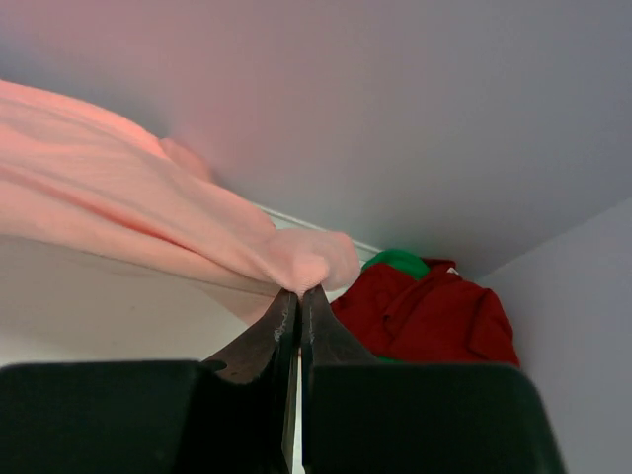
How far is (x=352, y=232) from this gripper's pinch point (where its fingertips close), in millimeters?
514

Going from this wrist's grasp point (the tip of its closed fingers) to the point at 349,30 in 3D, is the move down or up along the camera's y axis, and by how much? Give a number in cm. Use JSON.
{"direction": "up", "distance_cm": 20.9}

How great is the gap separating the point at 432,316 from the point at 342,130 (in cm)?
28.1

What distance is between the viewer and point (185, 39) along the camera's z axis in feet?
1.324

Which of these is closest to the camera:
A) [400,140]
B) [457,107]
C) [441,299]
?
[457,107]

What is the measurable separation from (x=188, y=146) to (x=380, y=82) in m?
0.304

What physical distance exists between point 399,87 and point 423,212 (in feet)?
0.714

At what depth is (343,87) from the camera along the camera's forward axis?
16.04 inches

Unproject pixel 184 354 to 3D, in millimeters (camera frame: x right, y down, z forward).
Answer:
(-173, 147, 501)

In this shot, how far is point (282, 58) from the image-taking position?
0.396 m

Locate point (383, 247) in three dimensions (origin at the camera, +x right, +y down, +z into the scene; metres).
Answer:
(0.113, 0.013, 0.675)

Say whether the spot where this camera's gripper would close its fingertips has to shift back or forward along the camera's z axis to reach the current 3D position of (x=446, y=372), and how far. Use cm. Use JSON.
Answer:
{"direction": "back", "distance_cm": 11.6}

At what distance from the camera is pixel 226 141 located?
1.747ft

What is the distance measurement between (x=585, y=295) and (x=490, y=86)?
0.882 ft

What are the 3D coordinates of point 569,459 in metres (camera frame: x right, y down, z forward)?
(0.259, 0.226, 0.397)

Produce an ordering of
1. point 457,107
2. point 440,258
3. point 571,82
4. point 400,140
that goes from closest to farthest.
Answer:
point 571,82, point 457,107, point 400,140, point 440,258

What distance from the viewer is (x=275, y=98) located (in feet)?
1.458

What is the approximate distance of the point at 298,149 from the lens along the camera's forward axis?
511mm

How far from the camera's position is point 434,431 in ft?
0.100

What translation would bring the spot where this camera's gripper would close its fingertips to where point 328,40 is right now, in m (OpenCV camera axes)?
(0.015, -0.207, 0.216)

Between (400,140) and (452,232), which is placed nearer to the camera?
(400,140)

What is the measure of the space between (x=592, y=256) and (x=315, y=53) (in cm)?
39.0

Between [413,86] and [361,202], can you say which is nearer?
[413,86]

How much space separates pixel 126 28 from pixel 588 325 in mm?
596

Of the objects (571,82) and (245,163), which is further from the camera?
(245,163)

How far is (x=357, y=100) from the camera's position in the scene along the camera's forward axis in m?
0.418

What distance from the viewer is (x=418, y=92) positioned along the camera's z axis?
0.389 m
